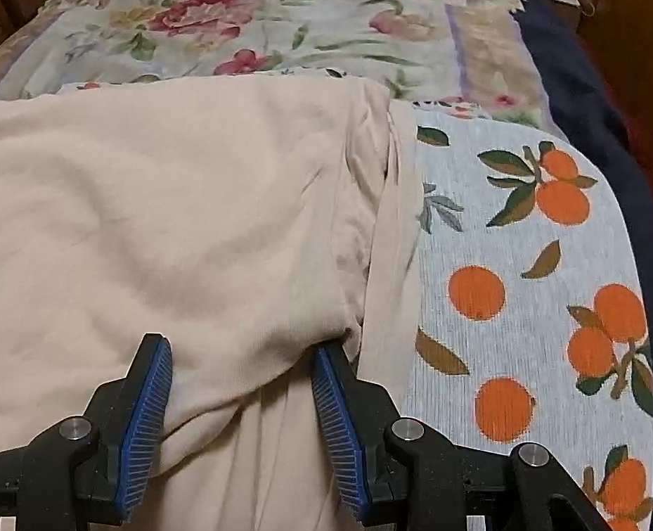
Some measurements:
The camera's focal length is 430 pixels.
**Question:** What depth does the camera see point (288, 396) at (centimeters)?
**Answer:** 11.8cm

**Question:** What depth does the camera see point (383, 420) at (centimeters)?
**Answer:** 8.7cm

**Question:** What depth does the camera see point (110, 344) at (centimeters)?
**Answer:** 11.7cm

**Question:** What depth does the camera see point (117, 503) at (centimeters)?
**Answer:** 6.0cm

